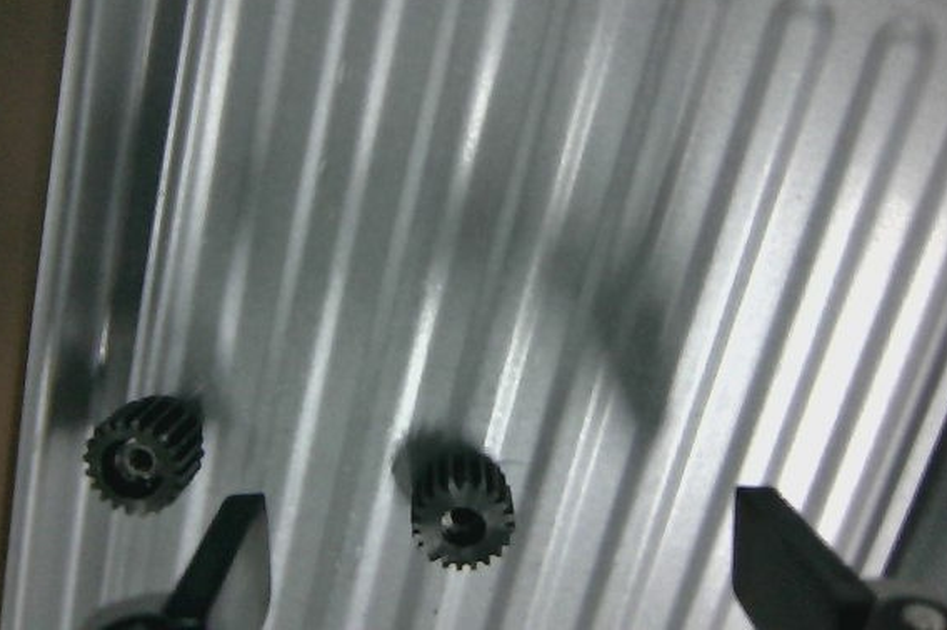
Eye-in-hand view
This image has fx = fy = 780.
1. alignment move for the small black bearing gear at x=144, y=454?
7.2 cm left and 1.2 cm up.
